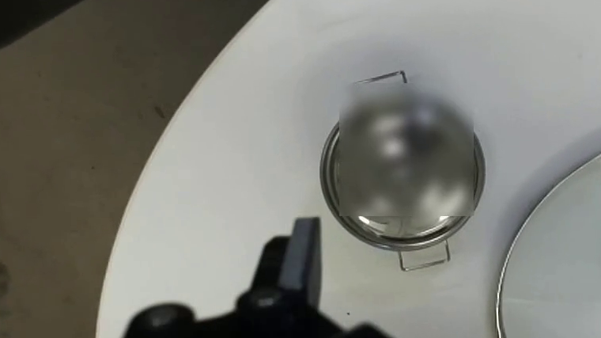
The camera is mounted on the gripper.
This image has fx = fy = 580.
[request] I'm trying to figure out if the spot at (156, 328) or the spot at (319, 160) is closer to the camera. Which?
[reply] The spot at (156, 328)
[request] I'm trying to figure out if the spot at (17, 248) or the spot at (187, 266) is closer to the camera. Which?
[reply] The spot at (187, 266)
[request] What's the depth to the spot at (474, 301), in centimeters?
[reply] 40.5 cm
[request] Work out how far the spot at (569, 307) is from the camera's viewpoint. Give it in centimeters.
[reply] 38.7 cm
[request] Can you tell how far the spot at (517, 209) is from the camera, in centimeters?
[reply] 38.1 cm
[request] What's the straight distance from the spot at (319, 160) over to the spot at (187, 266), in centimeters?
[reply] 13.3 cm
